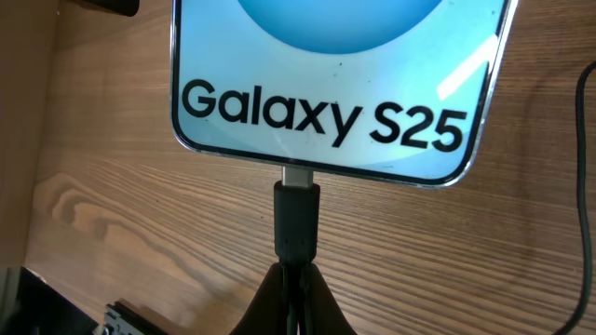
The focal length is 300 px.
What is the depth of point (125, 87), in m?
0.54
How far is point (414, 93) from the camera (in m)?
0.06
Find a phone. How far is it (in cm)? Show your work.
Position in the image: (336, 87)
Opposite edges: (171, 93), (492, 93)
Span in pixels = 492 − 171 = 321 px
True span ≈ 7.1 cm
Distance from the camera = focal length × true span / span in pixels = 300 × 7.1 / 321 = 6.6 cm
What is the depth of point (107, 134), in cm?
55.8
